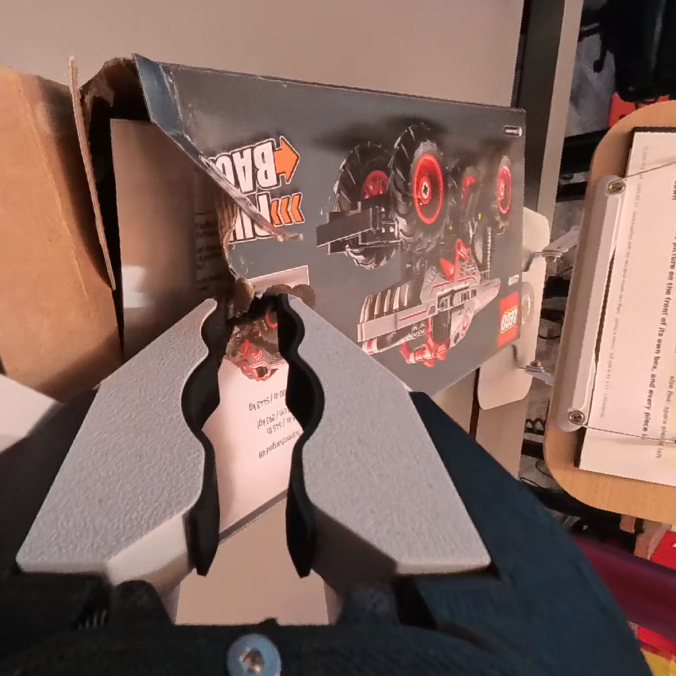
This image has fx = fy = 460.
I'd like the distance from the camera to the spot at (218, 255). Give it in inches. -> 5.5 in
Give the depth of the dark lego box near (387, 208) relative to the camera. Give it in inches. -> 7.4 in
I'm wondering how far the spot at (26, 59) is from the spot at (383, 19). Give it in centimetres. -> 25.2 cm
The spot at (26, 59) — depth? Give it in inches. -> 6.2 in
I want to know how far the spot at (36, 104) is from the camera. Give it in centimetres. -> 9.7 cm
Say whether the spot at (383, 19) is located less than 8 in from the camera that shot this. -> no
